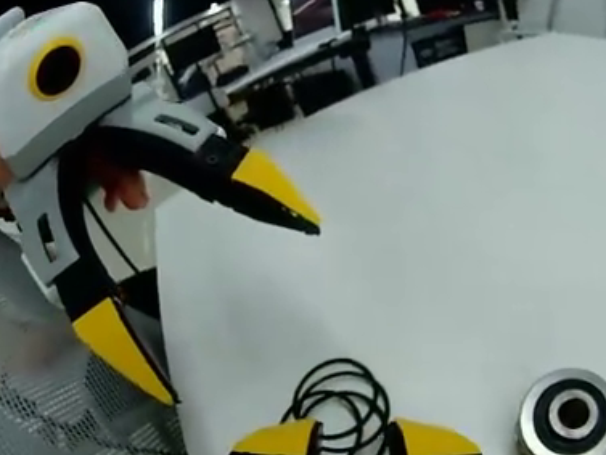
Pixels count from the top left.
[request] Need depth of the wheel at (569, 420) from the camera. (Unit: centimeters) Number only.
[reply] 7.6
[request] Need depth of pixel (563, 246) from the camera. (Unit: centimeters) Number only.
[reply] 15.7
[request] Need depth of pixel (563, 94) from the camera. (Unit: centimeters) Number only.
[reply] 32.7
